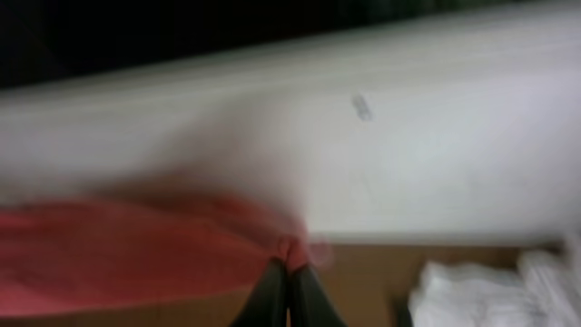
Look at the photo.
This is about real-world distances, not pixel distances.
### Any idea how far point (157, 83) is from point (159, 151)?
5.3 inches

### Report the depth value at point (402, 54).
11.4 inches

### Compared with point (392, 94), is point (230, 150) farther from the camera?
yes

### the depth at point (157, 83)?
14.2 inches

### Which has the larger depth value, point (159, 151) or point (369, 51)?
point (159, 151)

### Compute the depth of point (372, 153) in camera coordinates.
16.0 inches

